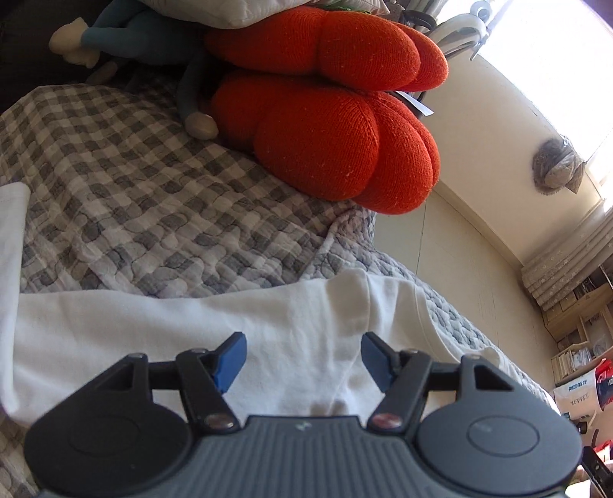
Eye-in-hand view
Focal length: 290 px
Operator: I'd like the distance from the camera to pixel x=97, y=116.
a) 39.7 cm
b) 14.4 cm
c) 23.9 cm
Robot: c) 23.9 cm
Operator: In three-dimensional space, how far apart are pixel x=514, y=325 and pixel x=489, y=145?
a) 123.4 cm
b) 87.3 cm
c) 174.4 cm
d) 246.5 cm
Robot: a) 123.4 cm
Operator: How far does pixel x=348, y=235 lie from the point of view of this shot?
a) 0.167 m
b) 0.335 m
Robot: b) 0.335 m
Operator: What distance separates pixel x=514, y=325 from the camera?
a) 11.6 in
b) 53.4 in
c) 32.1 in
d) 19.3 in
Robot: b) 53.4 in
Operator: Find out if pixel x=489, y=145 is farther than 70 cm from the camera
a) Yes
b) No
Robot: a) Yes
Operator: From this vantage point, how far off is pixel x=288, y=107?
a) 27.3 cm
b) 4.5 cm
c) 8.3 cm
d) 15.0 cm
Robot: a) 27.3 cm
